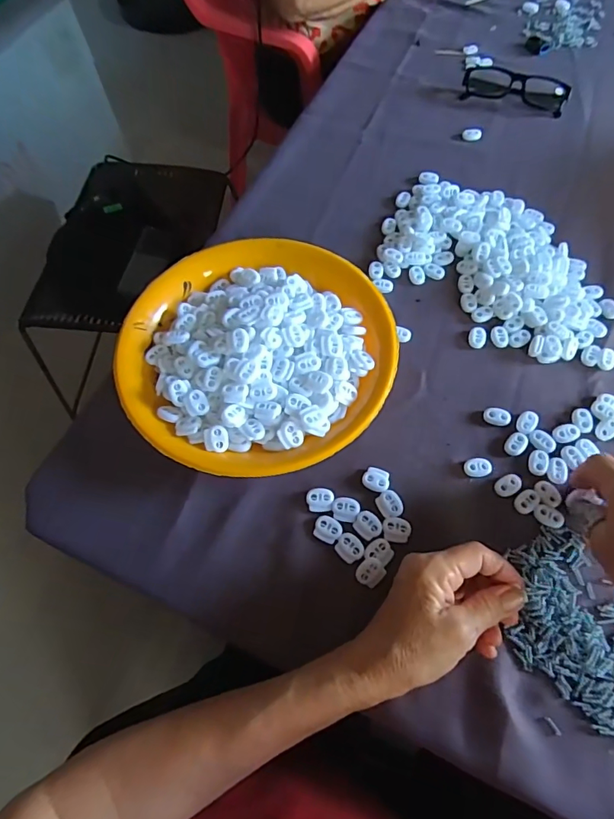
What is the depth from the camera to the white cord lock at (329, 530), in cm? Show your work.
Edge pixels: (314, 522), (340, 536)
True size across the line of sight ≈ 2.4 cm
Size in the image = √((340 − 314)² + (536 − 522)²) = 30 px
Focal length ≈ 460 px
Depth = focal length × true size ÷ size in the image = 460 × 2.4 ÷ 30 = 36.8 cm
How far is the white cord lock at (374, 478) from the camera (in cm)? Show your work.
Edge pixels: (361, 480), (389, 480)
True size across the line of sight ≈ 2.4 cm
Size in the image = 389 − 361 = 28 px
Depth = focal length × true size ÷ size in the image = 460 × 2.4 ÷ 28 = 39.4 cm
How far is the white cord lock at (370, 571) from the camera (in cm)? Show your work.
Edge pixels: (380, 561), (359, 583)
True size across the line of sight ≈ 2.3 cm
Size in the image = √((380 − 359)² + (583 − 561)²) = 30 px
Depth = focal length × true size ÷ size in the image = 460 × 2.3 ÷ 30 = 35.3 cm
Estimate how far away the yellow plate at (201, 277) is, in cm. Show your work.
Edge pixels: (113, 358), (398, 358)
True size across the line of sight ≈ 25.9 cm
Size in the image = 398 − 113 = 285 px
Depth = focal length × true size ÷ size in the image = 460 × 25.9 ÷ 285 = 41.8 cm
